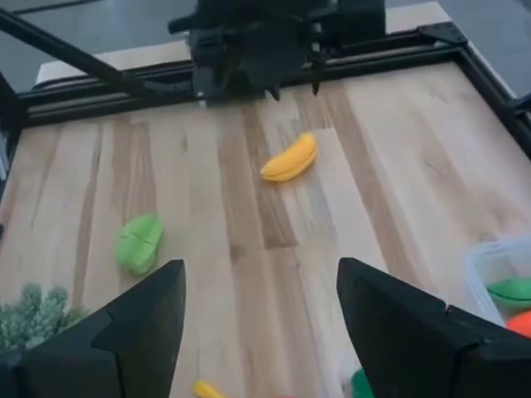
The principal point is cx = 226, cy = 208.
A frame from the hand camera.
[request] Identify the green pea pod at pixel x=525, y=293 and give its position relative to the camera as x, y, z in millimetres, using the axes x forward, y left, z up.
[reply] (360, -291, -82)
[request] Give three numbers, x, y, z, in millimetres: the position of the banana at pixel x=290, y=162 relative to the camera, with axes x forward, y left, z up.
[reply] (488, -82, 61)
